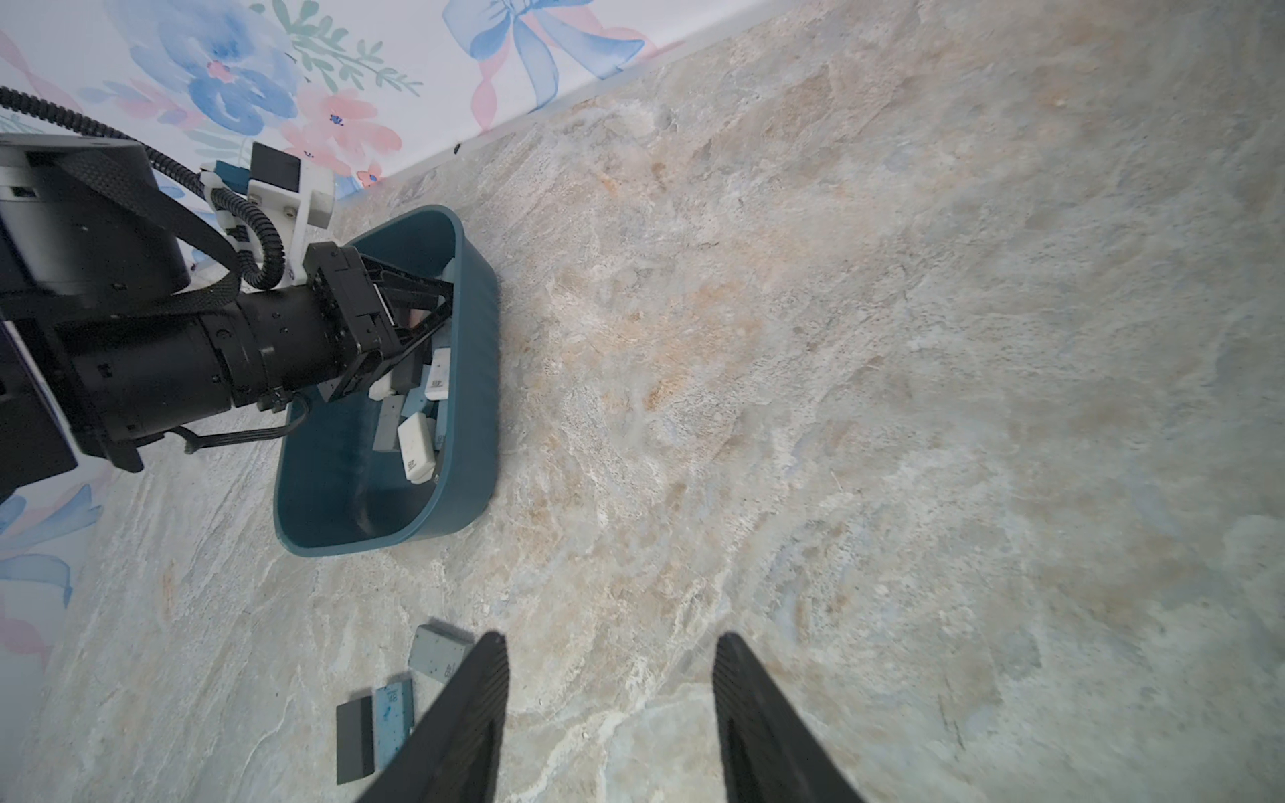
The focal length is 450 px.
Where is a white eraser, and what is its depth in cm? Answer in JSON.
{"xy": [412, 433], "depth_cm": 34.9}
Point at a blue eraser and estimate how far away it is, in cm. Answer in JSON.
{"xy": [395, 698], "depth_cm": 30.5}
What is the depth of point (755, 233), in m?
0.31
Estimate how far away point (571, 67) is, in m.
0.44
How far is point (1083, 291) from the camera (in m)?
0.23
